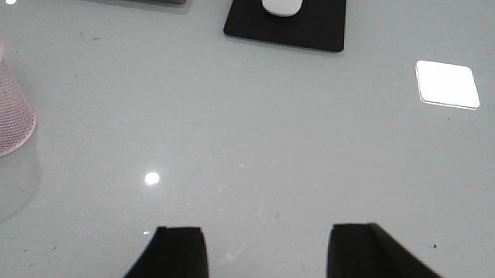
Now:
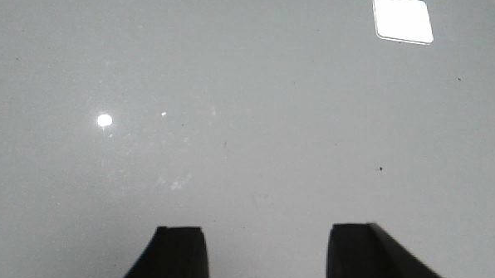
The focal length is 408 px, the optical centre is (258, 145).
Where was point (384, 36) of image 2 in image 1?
[428, 101]
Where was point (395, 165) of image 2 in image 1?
[448, 232]
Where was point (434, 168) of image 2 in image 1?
[489, 236]
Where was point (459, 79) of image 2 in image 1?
out of view
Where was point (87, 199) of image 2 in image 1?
hidden
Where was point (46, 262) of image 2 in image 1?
out of view
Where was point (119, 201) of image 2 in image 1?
hidden
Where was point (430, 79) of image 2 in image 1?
[479, 144]
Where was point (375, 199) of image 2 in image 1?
hidden
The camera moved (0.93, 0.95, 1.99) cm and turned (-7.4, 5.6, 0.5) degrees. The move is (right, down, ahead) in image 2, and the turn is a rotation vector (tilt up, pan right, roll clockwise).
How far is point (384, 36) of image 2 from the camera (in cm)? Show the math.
Same point in image 1: (428, 101)
Lens distortion: small
Without the rotation = (428, 101) rotated by (7.4, -5.6, -0.5) degrees = (385, 48)
Disparity in y = 48 − 36 = 12 px
Pixels from centre = 48 − 145 = -97 px
Depth = (focal length × move down − pixels from centre × move ahead) / disparity = (408 × 0.95 − (-97) × 1.99) / 12 = (387.6 − (-193.03)) / 12 = 580.63 / 12 = 48.4 cm
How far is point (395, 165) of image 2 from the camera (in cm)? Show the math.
Same point in image 1: (448, 232)
Lens distortion: small
Without the rotation = (448, 232) rotated by (7.4, -5.6, -0.5) degrees = (399, 174)
Disparity in y = 174 − 165 = 9 px, too small to triangulate
Depth by eye ≈ 39.6 cm
